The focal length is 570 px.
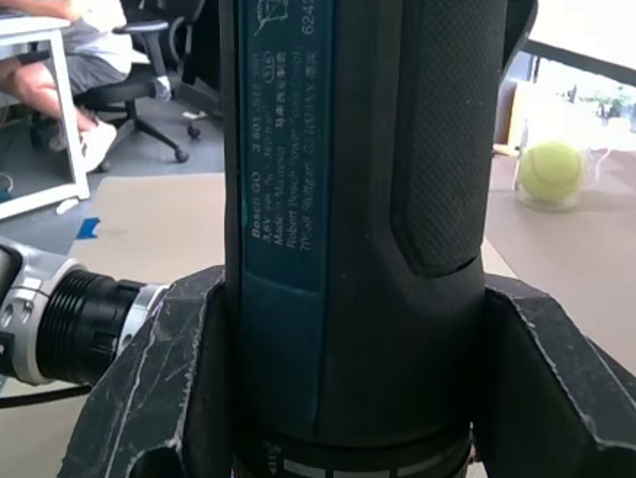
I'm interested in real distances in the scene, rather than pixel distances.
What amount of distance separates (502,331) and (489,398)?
11mm

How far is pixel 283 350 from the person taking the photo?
0.074 m

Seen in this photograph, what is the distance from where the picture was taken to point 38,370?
28.6cm

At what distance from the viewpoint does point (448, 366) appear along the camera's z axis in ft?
0.254

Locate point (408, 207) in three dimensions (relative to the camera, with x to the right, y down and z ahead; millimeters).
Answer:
(10, -4, 67)

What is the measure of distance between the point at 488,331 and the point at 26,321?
259 millimetres

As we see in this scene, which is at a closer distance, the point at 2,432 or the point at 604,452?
the point at 604,452

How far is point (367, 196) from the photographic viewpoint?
0.214ft

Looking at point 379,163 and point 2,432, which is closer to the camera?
point 379,163

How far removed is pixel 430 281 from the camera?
7.1cm

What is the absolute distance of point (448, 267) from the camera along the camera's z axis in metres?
0.072

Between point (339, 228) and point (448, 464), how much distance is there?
0.040 m

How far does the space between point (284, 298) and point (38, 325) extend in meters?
0.247

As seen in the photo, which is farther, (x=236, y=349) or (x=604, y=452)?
(x=236, y=349)

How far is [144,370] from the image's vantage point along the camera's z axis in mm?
64

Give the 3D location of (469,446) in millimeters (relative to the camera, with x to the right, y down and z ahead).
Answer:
(23, 31, 87)

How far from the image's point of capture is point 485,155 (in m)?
0.071
